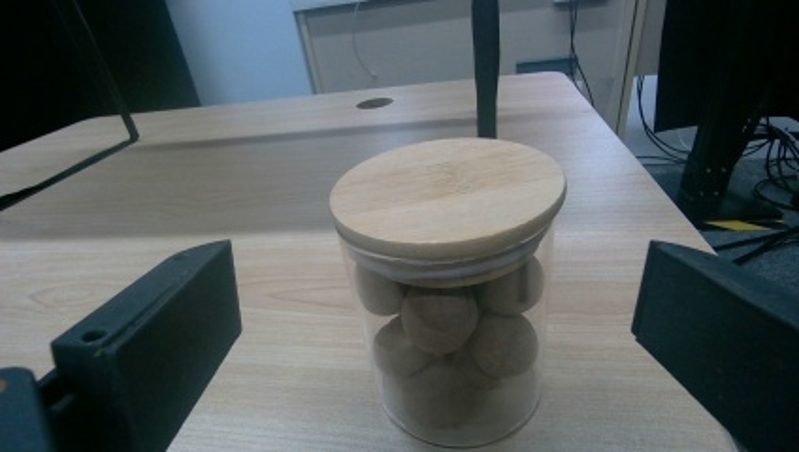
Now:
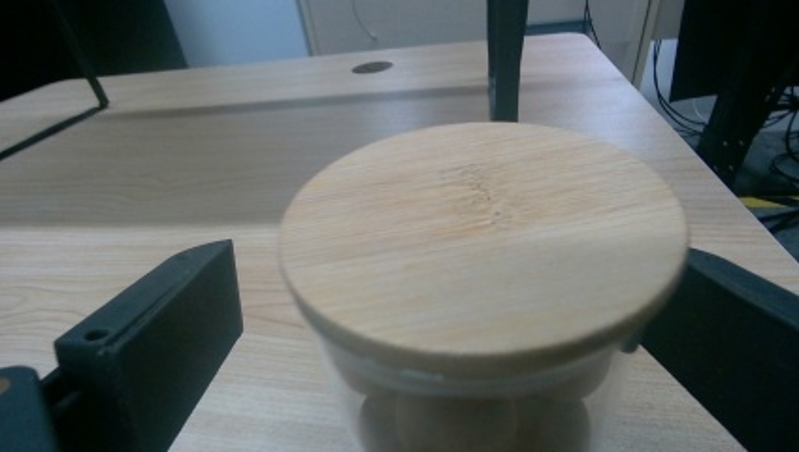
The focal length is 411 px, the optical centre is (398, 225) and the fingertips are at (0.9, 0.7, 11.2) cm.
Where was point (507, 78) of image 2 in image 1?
[487, 107]
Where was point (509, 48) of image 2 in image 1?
[486, 75]
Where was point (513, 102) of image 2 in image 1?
[492, 128]
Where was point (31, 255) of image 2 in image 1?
[90, 260]
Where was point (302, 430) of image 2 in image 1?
[328, 373]
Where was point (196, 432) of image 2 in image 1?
[246, 377]
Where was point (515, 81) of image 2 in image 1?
[493, 110]
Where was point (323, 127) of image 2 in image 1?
[333, 152]
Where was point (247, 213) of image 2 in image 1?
[273, 224]
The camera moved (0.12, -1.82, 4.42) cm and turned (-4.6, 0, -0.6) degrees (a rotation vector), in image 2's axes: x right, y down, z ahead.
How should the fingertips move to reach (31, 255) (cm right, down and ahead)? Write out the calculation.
Match in image 1: (90, 260)
Lens distortion: small
With the camera's turn undone = (90, 260) rotated by (4.6, 0, 0.6) degrees = (91, 224)
Disparity in x = 91 - 31 = 60 px
Pixels from centre = 91 - 398 = -307 px
Depth = (focal length · move right - pixels from centre · move ahead) / disparity = (411 · 0.12 - (-307) · 4.42) / 60 = (49.32 - (-1356.94)) / 60 = 1406.26 / 60 = 23.4 cm
Right of the camera ≈ -21.1 cm
Down from the camera ≈ 1.7 cm
Offset = (right, down, depth) - fingertips = (-21.1, 1.7, 23.4) - (0.9, 0.7, 11.2) = (-22.0, 1.0, 12.2) cm
Between the fingers? no
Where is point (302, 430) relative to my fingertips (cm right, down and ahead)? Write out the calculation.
Match in image 1: (328, 373)
Lens distortion: small
With the camera's turn undone = (328, 373) rotated by (4.6, 0, 0.6) degrees = (328, 336)
Disparity in y = 336 - 430 = -94 px
Pixels from centre = 336 - 225 = 111 px
Depth = (focal length · move down - pixels from centre · move ahead) / disparity = (411 · (-1.82) - 111 · 4.42) / (-94) = (-748.02 - 490.62) / (-94) = -1238.64 / (-94) = 13.2 cm
Right of the camera = (x - centre x) · depth / focal length = (302 - 398) · 13.2 / 411 = -3.1 cm
Down from the camera = (y - centre y) · depth / focal length = (430 - 225) · 13.2 / 411 = 6.6 cm
Offset = (right, down, depth) - fingertips = (-3.1, 6.6, 13.2) - (0.9, 0.7, 11.2) = (-4.0, 5.9, 2.0) cm
Between the fingers? no
